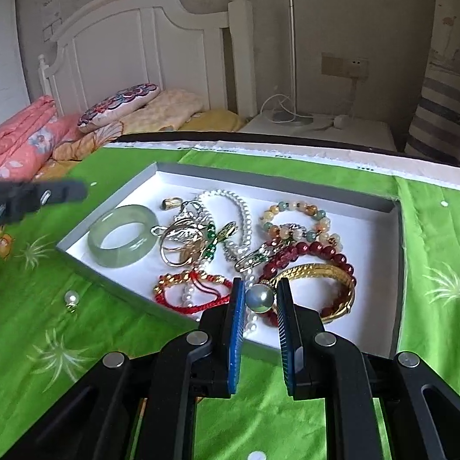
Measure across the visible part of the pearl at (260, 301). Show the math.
Real span ≈ 1.4 cm
Opposite edges: (260, 283), (260, 313)
Span in pixels = 313 − 283 = 30 px
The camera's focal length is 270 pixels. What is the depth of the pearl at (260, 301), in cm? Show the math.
Distance = focal length × real span ÷ span in pixels = 270 × 1.4 ÷ 30 = 12.6 cm
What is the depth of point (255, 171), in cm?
35.4
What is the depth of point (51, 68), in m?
1.16
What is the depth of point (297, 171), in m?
0.35
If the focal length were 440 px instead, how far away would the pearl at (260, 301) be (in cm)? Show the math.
Distance = focal length × real span ÷ span in pixels = 440 × 1.4 ÷ 30 = 20.5 cm
